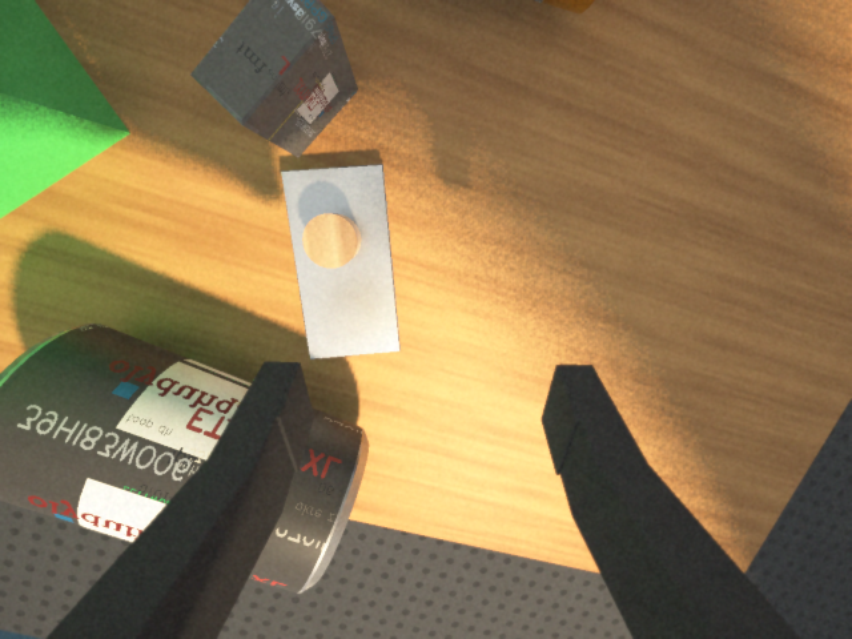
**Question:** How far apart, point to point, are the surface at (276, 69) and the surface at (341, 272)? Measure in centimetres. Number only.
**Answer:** 8

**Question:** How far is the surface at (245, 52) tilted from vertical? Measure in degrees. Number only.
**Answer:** 90

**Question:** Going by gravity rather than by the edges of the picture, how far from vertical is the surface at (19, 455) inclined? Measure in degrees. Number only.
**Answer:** 80

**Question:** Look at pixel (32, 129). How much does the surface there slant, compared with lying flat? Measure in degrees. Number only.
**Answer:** 90

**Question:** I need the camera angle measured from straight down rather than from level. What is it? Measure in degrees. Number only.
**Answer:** 15

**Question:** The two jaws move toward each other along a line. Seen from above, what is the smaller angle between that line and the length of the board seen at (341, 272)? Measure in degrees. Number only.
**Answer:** 85

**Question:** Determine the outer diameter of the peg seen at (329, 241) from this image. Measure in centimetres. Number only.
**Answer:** 2

